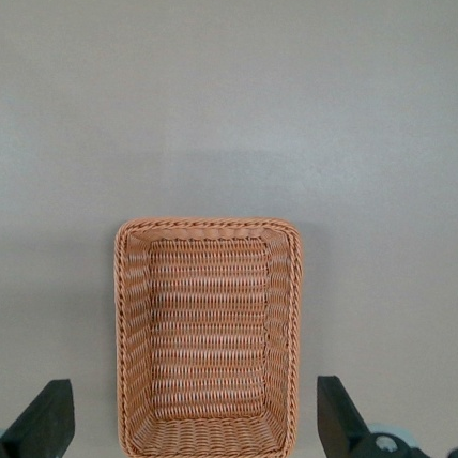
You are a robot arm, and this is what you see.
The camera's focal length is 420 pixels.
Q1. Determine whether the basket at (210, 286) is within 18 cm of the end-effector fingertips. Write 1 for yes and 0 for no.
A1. 0

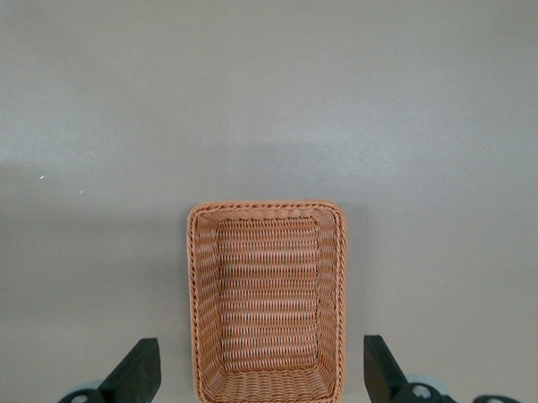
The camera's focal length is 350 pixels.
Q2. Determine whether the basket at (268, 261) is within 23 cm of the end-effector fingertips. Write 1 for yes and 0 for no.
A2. 0

